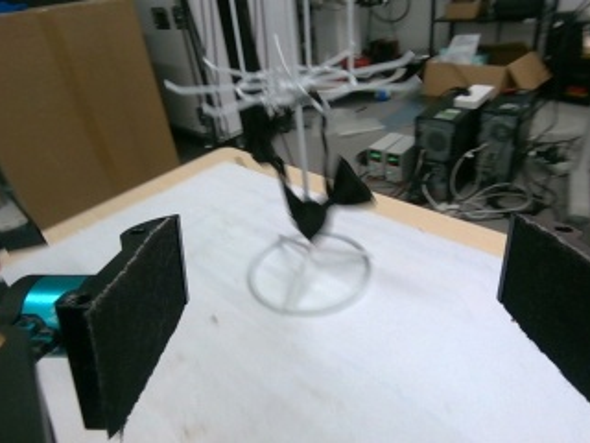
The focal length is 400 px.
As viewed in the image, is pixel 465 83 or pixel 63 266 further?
pixel 465 83

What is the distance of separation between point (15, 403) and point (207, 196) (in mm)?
591

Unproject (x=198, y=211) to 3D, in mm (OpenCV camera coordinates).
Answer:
(-141, -15, 590)

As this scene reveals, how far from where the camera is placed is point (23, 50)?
159.0cm

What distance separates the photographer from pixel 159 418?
32.0cm

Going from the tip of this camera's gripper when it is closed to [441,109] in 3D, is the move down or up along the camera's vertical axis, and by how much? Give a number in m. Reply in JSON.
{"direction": "up", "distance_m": 0.464}

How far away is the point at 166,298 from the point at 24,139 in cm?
201.6

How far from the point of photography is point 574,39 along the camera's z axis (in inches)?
89.20

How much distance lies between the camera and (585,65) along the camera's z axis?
2303mm

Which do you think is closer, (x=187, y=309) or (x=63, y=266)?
(x=187, y=309)

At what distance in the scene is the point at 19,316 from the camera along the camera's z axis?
0.069m

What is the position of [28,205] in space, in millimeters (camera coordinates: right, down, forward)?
(-1216, -72, 1834)

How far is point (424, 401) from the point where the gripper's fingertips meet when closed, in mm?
247

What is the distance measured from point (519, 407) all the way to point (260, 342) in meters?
0.213

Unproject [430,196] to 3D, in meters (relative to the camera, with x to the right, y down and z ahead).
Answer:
(0.595, -0.109, 1.750)

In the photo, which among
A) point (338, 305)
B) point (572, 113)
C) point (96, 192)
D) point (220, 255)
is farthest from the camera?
point (572, 113)

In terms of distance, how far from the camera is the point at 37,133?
174.1 cm

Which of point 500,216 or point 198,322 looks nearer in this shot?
point 198,322

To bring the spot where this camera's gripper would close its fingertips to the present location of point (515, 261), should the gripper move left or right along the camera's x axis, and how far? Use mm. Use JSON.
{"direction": "right", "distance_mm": 44}

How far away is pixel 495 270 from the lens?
409 mm

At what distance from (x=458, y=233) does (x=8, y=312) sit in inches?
19.52

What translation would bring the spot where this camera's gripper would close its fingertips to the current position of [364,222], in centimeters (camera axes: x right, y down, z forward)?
(7.8, -0.5, 39.9)

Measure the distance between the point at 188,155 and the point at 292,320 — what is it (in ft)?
7.157

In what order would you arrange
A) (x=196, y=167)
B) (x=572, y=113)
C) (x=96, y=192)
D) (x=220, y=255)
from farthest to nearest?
(x=572, y=113) → (x=96, y=192) → (x=196, y=167) → (x=220, y=255)

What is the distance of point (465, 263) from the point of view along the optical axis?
423mm

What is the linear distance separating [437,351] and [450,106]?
1.537 meters

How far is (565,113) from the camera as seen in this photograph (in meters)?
2.354
